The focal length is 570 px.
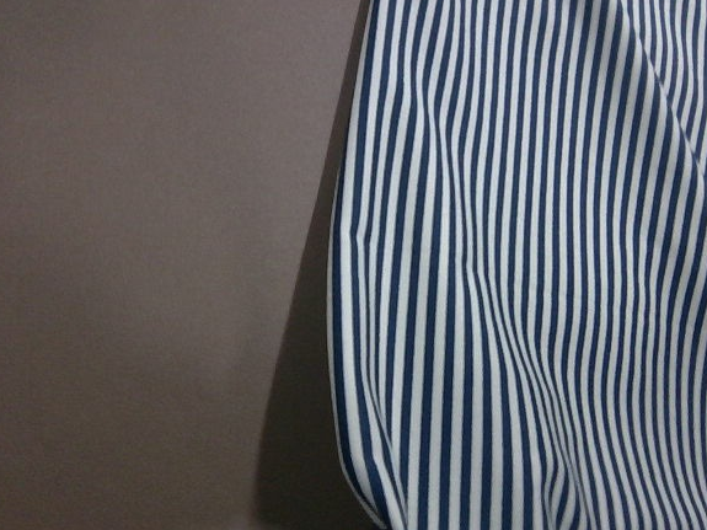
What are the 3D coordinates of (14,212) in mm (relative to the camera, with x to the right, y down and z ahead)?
(-97, -15, 165)

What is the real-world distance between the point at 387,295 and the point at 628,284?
0.341ft

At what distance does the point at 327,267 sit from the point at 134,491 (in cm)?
8.7

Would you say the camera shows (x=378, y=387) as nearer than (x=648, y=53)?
Yes

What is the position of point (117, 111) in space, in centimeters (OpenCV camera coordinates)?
(-7.4, -4.8, 17.9)

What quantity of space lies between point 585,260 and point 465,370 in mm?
71

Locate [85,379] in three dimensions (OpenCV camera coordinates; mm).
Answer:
(-76, 33, 164)

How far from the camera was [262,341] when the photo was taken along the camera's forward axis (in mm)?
182

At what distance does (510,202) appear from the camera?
0.215 meters

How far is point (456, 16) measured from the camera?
22.1 cm

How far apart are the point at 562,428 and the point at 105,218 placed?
0.549ft

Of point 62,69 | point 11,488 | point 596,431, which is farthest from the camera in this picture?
point 596,431

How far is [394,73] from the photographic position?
207mm

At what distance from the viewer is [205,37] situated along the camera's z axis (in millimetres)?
193

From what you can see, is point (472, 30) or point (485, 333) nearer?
point (485, 333)

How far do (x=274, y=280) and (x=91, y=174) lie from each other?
64mm

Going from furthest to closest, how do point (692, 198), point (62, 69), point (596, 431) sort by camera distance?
point (692, 198) → point (596, 431) → point (62, 69)

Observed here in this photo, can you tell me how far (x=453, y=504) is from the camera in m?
0.178

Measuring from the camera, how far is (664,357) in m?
0.226

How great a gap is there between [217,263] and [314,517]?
8.4 centimetres

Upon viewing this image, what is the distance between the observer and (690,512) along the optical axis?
0.704ft

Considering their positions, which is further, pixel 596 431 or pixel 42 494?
pixel 596 431

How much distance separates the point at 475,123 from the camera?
8.47 inches
